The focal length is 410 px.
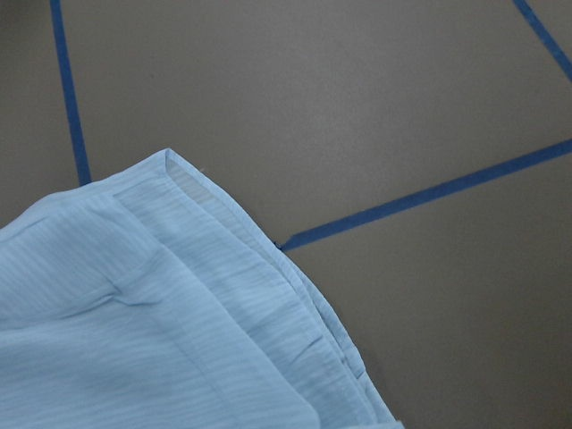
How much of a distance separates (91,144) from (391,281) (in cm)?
26.4

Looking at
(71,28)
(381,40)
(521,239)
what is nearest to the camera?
(521,239)

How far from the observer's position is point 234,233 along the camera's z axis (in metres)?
0.301

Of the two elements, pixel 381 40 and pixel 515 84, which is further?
pixel 381 40

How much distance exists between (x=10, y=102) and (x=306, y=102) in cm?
26.3

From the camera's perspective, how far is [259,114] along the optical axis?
341mm

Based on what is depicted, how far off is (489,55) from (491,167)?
104mm

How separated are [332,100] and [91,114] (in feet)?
0.676

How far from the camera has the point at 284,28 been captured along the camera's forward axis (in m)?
0.370

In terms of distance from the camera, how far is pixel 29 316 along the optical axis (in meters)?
0.284

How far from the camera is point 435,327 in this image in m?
0.269

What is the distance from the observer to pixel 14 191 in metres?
0.334

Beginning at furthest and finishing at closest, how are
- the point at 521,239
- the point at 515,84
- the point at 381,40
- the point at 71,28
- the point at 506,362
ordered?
the point at 71,28 > the point at 381,40 > the point at 515,84 > the point at 521,239 > the point at 506,362

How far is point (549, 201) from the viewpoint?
0.961 feet

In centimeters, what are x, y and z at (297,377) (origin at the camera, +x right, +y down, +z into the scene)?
(0.6, 10.5, 26.3)

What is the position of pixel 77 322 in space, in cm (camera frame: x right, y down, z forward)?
(-14.3, 7.5, 28.2)

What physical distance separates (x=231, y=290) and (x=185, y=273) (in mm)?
34

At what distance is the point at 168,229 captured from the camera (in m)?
0.306

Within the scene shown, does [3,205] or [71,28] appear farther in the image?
[71,28]

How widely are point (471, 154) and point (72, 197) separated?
305 mm

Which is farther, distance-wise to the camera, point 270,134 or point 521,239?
point 270,134

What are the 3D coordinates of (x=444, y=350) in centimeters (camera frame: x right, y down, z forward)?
(10.1, 8.8, 26.4)

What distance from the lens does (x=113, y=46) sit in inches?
14.95
